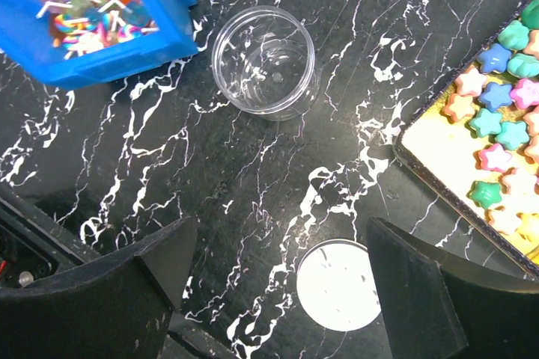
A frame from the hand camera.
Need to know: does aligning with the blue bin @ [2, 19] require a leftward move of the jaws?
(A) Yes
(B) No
A
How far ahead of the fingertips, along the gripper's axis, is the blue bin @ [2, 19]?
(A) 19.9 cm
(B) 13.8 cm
A
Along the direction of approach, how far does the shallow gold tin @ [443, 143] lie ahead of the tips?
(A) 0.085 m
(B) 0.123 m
B
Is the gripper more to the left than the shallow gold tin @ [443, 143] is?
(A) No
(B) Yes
B
